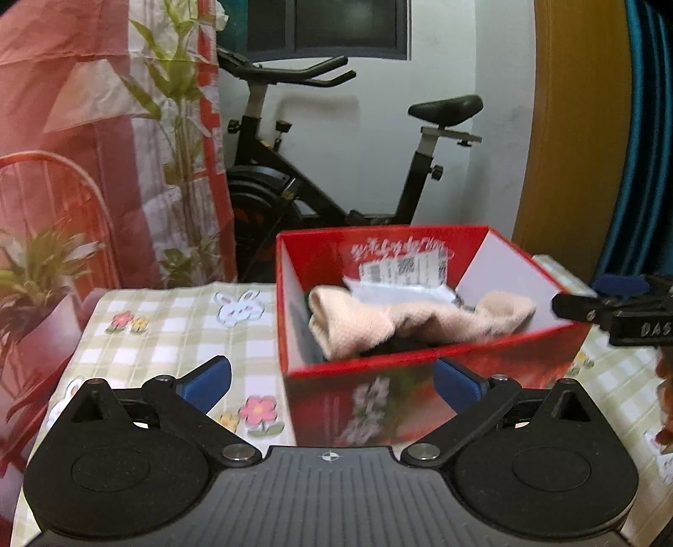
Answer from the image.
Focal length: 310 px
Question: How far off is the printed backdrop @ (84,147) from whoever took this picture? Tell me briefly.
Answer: Maybe 0.38 meters.

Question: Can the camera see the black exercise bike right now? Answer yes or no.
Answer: yes

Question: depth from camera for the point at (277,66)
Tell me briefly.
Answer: About 1.07 meters.

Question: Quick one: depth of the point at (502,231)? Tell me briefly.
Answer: 0.89 meters from the camera.

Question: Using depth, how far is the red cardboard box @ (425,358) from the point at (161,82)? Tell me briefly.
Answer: Straight line: 0.76 meters.

